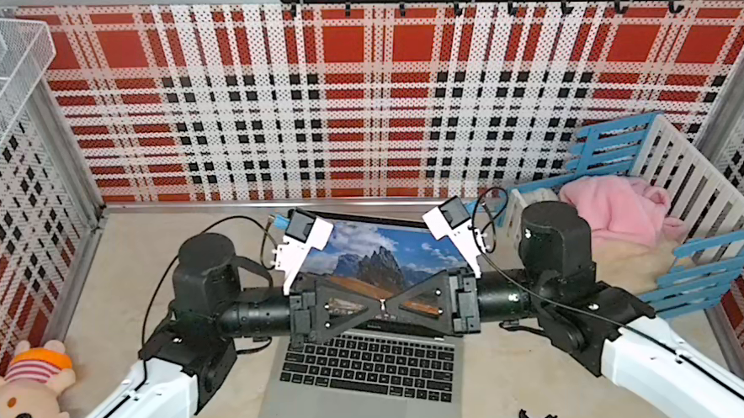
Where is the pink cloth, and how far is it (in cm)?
(629, 211), 102.1 cm
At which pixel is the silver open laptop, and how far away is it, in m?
(399, 390), 0.970 m
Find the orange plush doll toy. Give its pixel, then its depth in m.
(22, 414), 0.867 m
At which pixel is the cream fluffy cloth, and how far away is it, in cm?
(630, 265), 103.1 cm
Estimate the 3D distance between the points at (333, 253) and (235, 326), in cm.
34.5
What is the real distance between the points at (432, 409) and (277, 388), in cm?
24.7
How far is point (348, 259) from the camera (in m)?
0.99
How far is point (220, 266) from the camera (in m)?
0.61
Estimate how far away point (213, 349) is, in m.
0.63
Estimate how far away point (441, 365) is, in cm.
99.7
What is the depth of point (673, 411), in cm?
53.2
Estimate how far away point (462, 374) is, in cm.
99.3
